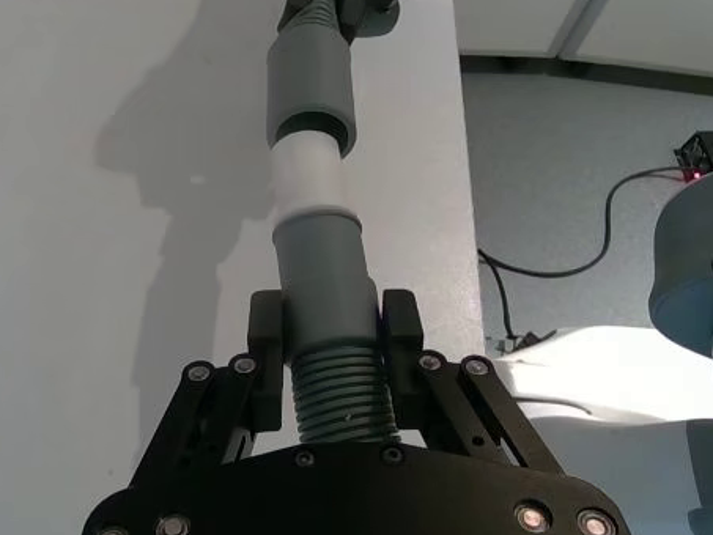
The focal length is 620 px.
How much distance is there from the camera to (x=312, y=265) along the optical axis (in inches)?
6.67

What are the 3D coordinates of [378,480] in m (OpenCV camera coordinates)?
(0.004, 0.039, 0.115)

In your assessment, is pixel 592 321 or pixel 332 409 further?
pixel 592 321

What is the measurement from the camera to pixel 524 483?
11.7 centimetres

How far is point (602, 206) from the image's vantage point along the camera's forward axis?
149.8 centimetres

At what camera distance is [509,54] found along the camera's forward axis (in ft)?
5.231

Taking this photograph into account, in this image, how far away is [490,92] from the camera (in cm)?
159.8

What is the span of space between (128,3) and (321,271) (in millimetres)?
250

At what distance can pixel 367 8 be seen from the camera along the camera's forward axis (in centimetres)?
24.8

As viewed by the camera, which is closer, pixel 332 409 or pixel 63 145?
pixel 332 409

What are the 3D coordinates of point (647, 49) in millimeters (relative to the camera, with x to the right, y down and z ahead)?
(732, -550, 1581)

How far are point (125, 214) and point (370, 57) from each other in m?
0.160

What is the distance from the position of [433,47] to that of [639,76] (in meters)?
1.607

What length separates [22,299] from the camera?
10.13 inches

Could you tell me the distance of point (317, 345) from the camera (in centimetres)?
16.1

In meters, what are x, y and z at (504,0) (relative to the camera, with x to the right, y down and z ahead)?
(0.342, -0.620, 1.433)

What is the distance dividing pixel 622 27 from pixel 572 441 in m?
1.205

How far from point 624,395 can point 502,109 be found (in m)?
0.941

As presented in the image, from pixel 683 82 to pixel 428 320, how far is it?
5.865ft

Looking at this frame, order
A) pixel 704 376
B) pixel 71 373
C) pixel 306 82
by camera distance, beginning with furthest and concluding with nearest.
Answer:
pixel 704 376 > pixel 71 373 > pixel 306 82

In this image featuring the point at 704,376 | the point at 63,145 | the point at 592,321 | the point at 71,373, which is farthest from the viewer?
the point at 592,321

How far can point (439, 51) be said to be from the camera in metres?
0.354

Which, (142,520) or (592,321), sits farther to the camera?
(592,321)
